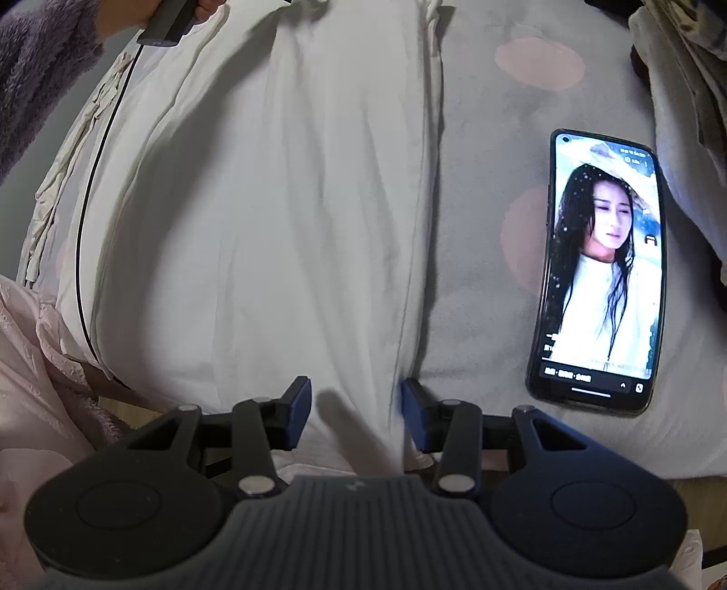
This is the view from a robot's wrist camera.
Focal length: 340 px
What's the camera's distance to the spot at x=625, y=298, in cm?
That's 14.4 cm.

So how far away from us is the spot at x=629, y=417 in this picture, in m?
0.139 m or so.

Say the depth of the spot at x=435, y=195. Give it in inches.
Roughly 8.0 in.

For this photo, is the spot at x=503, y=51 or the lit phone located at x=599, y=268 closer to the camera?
The nearer one is the lit phone located at x=599, y=268.

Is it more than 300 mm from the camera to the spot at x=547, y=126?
No.

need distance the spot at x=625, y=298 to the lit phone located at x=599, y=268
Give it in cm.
Somewhere around 2.3 cm.

